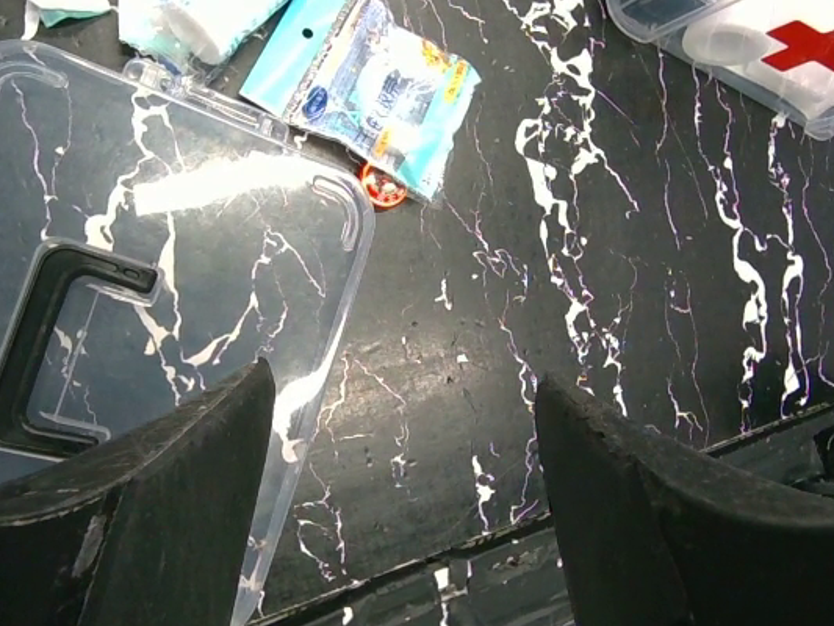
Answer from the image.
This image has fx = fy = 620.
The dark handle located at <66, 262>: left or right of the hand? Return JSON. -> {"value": "left"}
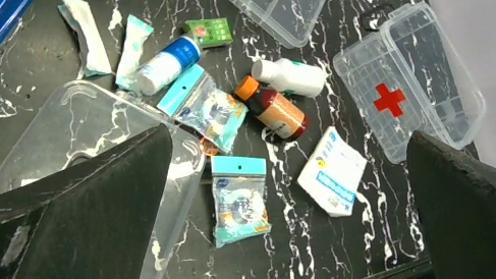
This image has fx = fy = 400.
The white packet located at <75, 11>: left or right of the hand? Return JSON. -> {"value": "left"}
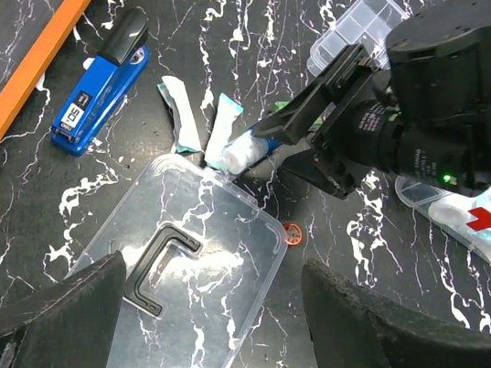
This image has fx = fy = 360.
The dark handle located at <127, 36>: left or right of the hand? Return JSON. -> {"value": "left"}
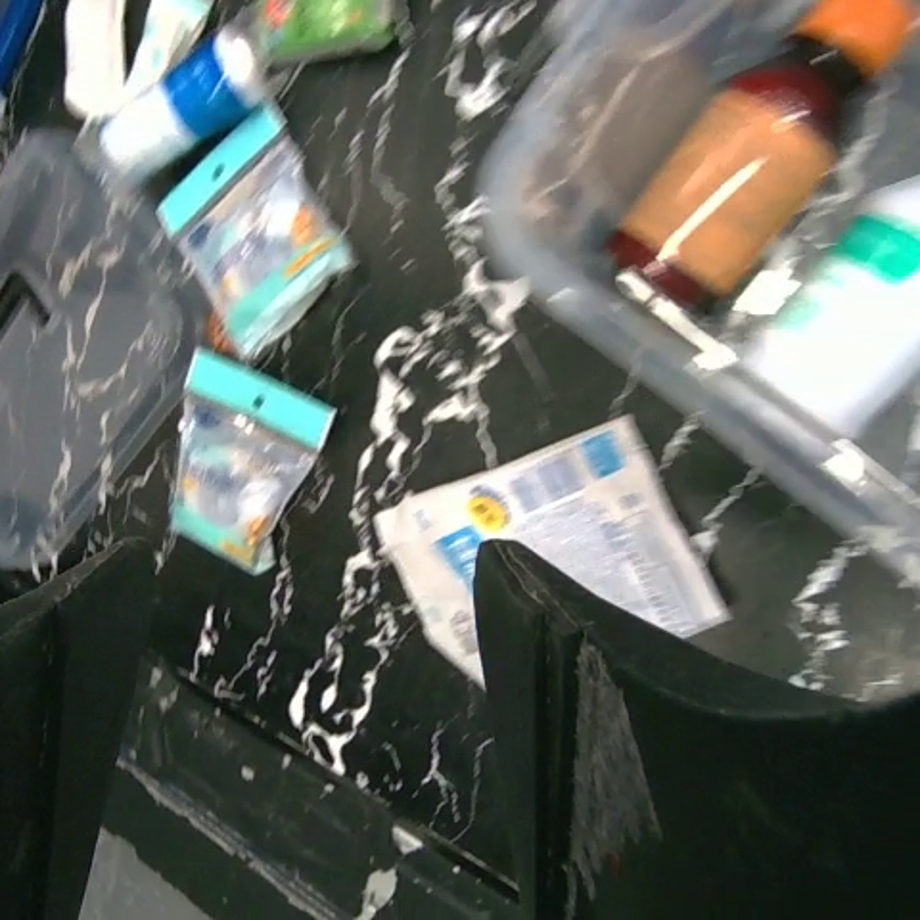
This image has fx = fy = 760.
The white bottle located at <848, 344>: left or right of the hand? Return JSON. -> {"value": "right"}
